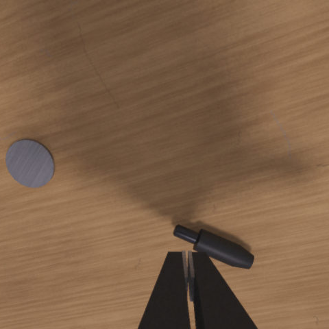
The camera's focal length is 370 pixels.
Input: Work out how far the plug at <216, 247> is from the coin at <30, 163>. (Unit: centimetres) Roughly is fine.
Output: approx. 9 cm
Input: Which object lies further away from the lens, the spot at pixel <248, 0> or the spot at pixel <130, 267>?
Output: the spot at pixel <130, 267>
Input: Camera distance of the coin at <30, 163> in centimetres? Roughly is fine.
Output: approx. 16 cm
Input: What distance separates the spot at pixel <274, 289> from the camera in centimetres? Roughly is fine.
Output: approx. 17 cm
